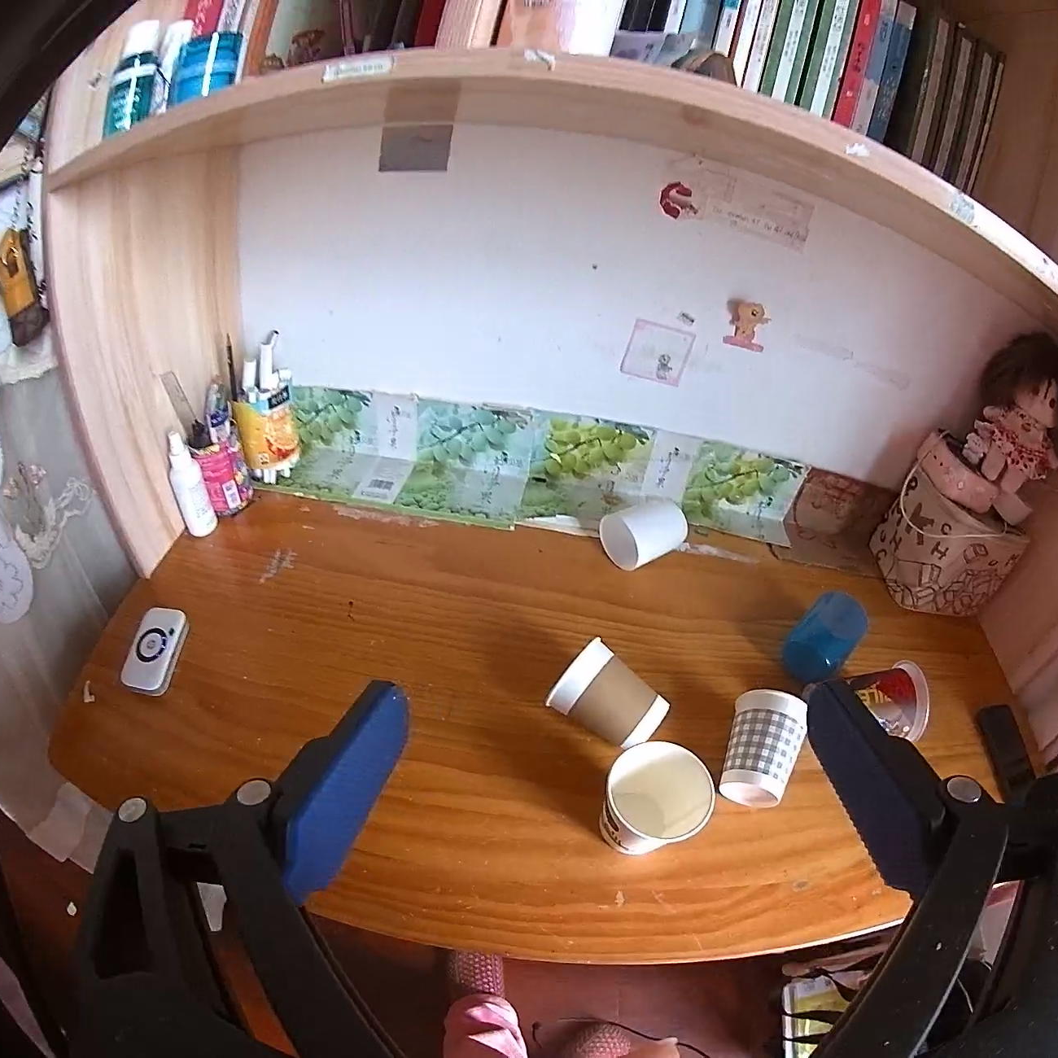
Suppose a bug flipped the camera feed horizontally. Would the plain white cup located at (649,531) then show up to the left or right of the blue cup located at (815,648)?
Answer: right
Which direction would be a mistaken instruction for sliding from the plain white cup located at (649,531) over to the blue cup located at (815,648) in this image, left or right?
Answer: left
